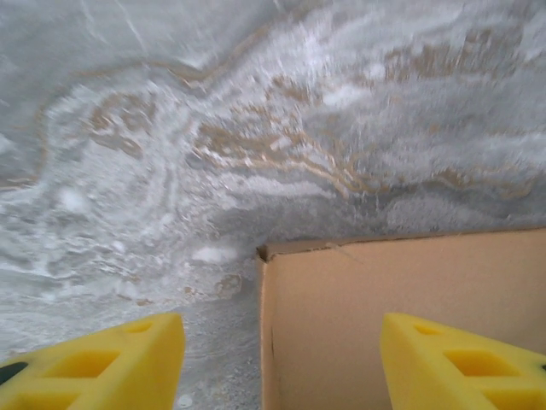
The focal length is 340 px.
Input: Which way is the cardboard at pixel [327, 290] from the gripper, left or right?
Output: right
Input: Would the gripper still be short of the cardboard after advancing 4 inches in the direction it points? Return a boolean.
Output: true
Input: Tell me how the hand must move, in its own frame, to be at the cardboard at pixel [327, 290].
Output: 1.4 inches right, 4.0 inches down and 5.5 inches forward
